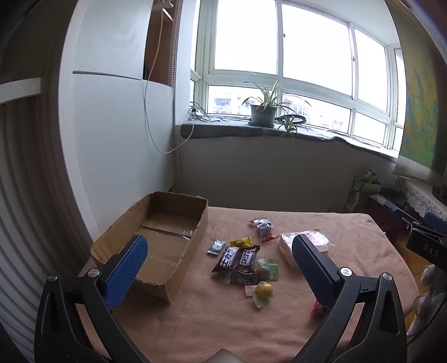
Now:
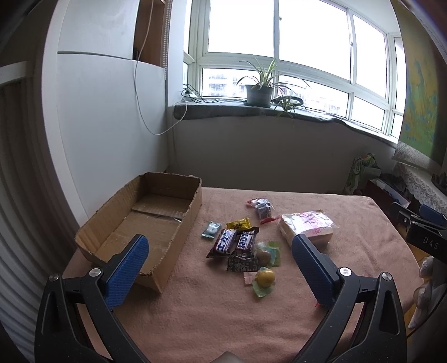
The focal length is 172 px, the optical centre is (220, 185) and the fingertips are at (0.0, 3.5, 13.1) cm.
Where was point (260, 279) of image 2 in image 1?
[259, 291]
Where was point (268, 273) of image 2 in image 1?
[267, 286]
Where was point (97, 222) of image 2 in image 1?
[110, 236]
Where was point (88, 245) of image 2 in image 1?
[101, 257]
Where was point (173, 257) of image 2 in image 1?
[182, 270]
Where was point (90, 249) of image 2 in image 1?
[103, 260]
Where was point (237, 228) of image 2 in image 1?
[239, 246]
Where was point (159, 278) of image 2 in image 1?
[170, 289]
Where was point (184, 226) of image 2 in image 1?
[192, 244]
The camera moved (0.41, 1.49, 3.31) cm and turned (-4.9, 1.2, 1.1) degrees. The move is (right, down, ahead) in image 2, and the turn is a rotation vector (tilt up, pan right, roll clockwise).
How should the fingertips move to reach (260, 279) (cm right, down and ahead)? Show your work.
Match in image 1: (259, 291)
Lens distortion: too large to triangulate
Depth by eye ≈ 22.3 cm
Right of the camera ≈ 5.9 cm
Down from the camera ≈ 13.9 cm
From the fingertips = (right, down, depth) - fingertips = (5.9, 13.9, 22.3) - (0.0, 3.5, 13.1) = (5.9, 10.4, 9.2) cm
Would the fingertips close on that exact spot? no
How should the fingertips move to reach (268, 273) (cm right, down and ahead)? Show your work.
Match in image 1: (267, 286)
Lens distortion: too large to triangulate
Depth by eye ≈ 22.3 cm
Right of the camera ≈ 7.2 cm
Down from the camera ≈ 12.9 cm
From the fingertips = (right, down, depth) - fingertips = (7.2, 12.9, 22.3) - (0.0, 3.5, 13.1) = (7.2, 9.4, 9.2) cm
Would the fingertips close on that exact spot? no
